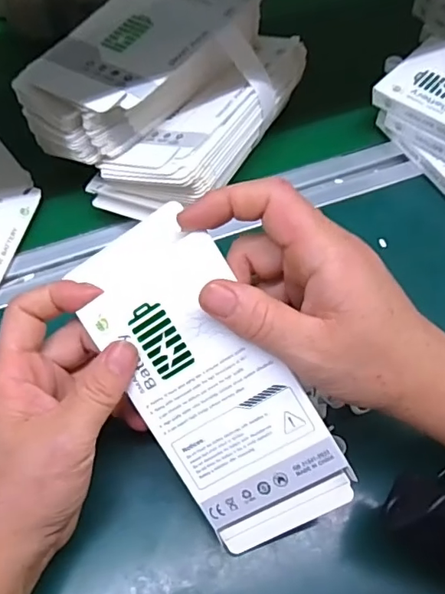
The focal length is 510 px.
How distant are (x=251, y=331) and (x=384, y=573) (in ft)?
0.532

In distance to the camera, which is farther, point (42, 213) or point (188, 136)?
point (42, 213)

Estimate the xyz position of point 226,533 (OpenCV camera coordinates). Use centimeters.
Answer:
(0.2, 12.9, 26.1)

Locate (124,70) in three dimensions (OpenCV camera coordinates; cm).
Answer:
(-6.3, -13.9, 34.9)

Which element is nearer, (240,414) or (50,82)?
(240,414)

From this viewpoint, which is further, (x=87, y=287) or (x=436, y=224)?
(x=436, y=224)

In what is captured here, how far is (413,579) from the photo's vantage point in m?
0.264

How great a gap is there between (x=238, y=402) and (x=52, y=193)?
24.1cm

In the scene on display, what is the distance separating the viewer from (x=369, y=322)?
22.0cm

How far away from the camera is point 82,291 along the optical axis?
25.6 cm

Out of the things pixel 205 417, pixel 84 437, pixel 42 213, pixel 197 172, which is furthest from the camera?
pixel 42 213

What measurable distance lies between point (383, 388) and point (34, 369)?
166 millimetres

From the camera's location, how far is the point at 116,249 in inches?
10.45

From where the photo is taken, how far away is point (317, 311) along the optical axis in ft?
0.757

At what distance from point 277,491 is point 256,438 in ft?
0.097

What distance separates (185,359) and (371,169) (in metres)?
0.265

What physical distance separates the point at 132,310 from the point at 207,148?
0.460ft

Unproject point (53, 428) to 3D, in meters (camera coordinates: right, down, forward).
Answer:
(-0.077, 0.061, 0.224)

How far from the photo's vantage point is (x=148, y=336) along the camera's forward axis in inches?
10.01

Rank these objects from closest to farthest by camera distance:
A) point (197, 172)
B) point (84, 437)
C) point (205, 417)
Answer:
point (84, 437) → point (205, 417) → point (197, 172)

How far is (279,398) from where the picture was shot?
243mm

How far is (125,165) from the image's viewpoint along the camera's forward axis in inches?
14.13

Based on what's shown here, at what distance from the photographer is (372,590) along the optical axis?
263 mm
